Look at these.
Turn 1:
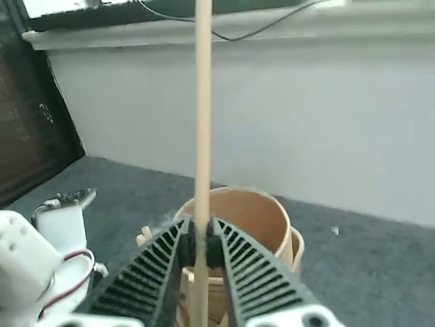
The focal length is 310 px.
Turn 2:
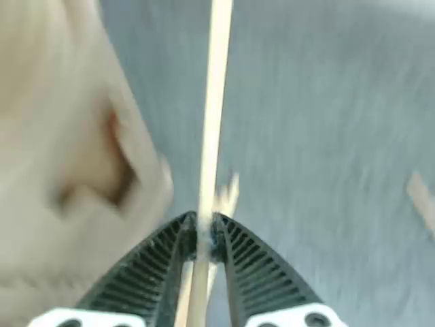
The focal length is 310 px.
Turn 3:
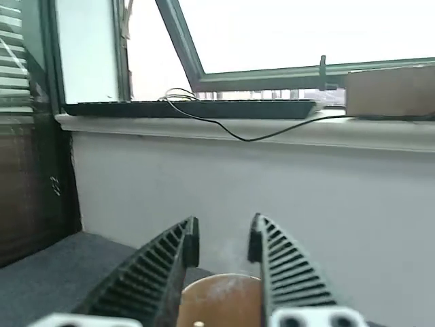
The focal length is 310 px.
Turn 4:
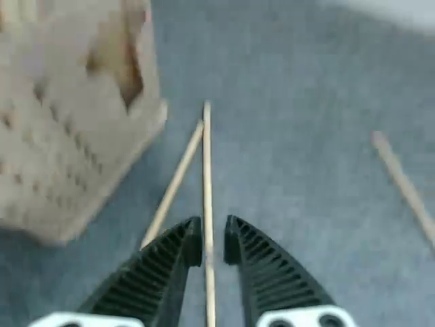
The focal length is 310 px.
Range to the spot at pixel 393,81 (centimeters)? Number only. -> 33.1
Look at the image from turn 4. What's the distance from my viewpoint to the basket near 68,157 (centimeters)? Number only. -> 17.1
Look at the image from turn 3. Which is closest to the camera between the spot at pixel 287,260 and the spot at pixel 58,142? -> spot at pixel 287,260
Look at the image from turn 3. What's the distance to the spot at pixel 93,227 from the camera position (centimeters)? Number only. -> 68.6
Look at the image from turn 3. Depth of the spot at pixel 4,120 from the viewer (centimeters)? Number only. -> 55.1
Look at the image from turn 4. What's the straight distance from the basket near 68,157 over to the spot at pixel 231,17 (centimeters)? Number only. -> 25.3
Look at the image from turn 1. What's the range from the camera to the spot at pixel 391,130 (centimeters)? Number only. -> 36.1
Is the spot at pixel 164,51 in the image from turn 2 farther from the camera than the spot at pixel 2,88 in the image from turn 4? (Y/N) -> Y
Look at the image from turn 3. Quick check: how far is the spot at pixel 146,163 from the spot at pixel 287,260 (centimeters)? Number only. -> 48.5
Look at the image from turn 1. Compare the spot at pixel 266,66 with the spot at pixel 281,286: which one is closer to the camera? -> spot at pixel 281,286
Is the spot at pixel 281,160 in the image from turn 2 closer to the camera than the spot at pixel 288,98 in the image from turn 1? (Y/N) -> Y
